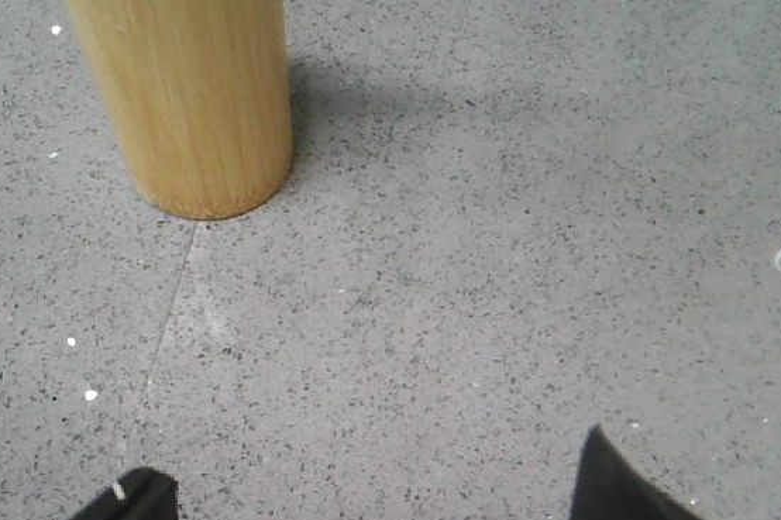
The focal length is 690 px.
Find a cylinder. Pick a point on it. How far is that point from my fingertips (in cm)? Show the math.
Where the fingertips would meet: pixel (375, 512), depth: about 11.7 cm
Cylinder: pixel (188, 71), depth: about 25.4 cm
Ahead = object depth - fingertip depth = 25.4 - 11.7 = 13.7 cm
Right of the fingertips: about -6.5 cm
Down from the fingertips: about -12.3 cm
Distance = sqrt(ahead^2 + right^2 + down^2) = sqrt(13.7^2 + (-6.5)^2 + (-12.3)^2) = 19.5 cm
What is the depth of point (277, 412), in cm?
28.2
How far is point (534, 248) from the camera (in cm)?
32.3
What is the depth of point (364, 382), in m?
0.29
